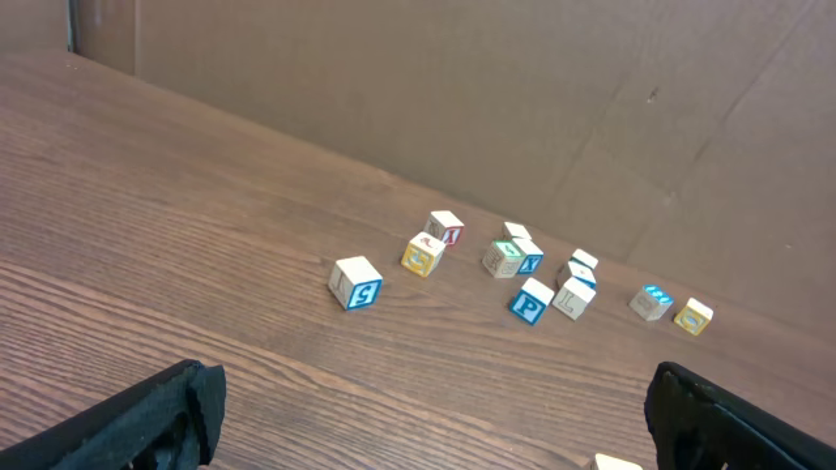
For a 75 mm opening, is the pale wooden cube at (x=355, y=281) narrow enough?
yes
